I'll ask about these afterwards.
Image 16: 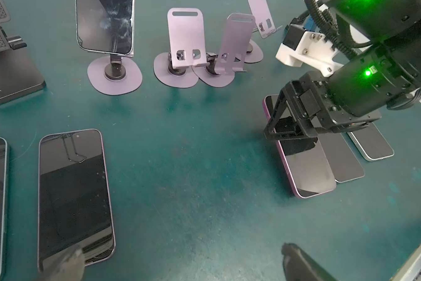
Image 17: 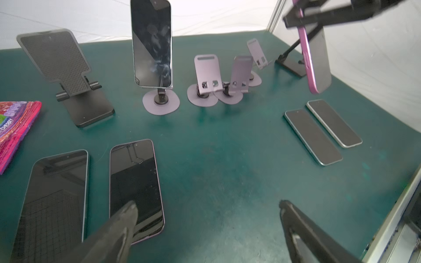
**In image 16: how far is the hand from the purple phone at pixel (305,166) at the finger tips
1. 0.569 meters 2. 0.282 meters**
2.

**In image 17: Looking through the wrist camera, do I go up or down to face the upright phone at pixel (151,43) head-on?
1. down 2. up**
2.

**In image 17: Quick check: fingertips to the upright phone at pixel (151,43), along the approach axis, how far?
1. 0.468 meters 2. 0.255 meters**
2.

